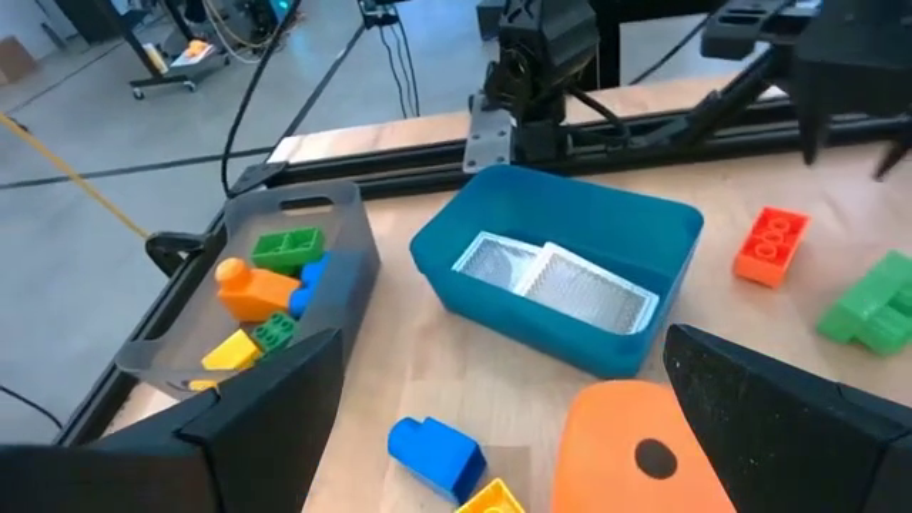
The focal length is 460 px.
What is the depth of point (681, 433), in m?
0.203
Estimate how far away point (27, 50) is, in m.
4.391
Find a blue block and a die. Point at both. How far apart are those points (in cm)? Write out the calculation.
Blue block: pixel (433, 455), depth ≈ 27.2 cm
Die: pixel (636, 449), depth ≈ 20.3 cm
Difference across the image ≈ 9.8 cm
Depth difference = 27.2 - 20.3 = 6.9 cm
Straight-line distance = √(difference across the image² + depth difference²) = √(9.8² + 6.9²) = 12.0 cm
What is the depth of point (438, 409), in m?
0.327
